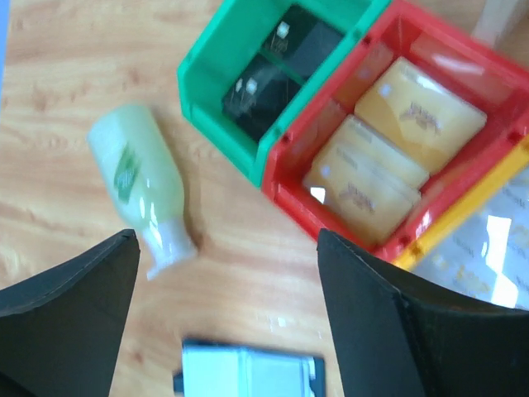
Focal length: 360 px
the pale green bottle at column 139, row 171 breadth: 75 millimetres.
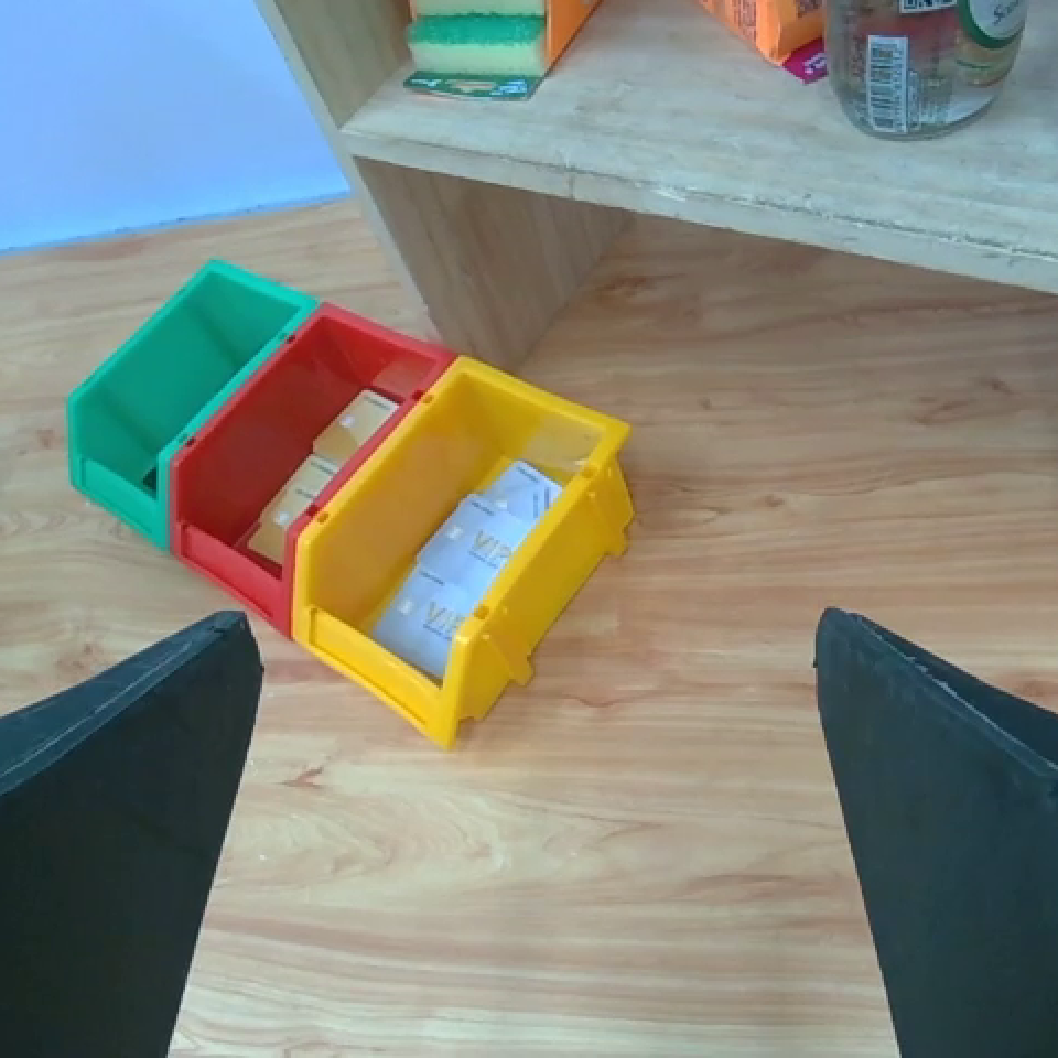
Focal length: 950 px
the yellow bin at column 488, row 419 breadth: 180 millimetres.
